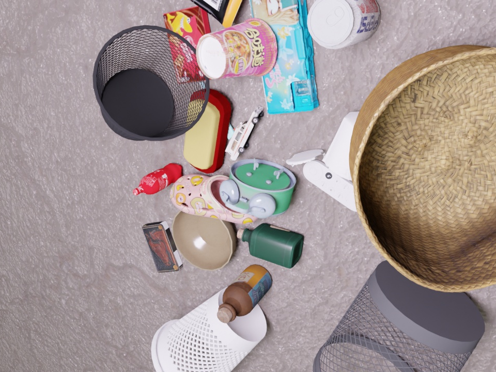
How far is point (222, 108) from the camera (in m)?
0.922
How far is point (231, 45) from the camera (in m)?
0.733
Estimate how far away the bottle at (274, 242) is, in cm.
95.2
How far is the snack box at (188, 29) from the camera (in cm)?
90.2
